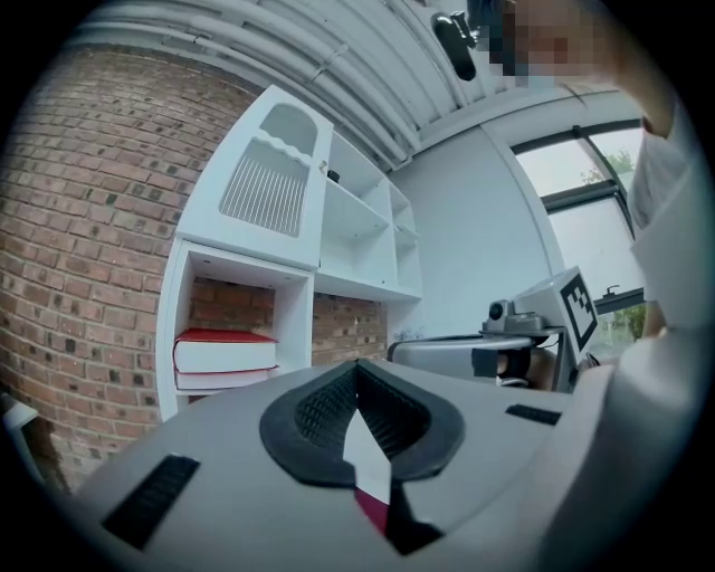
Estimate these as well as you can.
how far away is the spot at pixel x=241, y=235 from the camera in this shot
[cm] 28.1
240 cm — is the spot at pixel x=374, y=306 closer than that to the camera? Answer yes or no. Yes
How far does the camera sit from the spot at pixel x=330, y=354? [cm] 75.5
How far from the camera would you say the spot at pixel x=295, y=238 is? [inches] 14.4
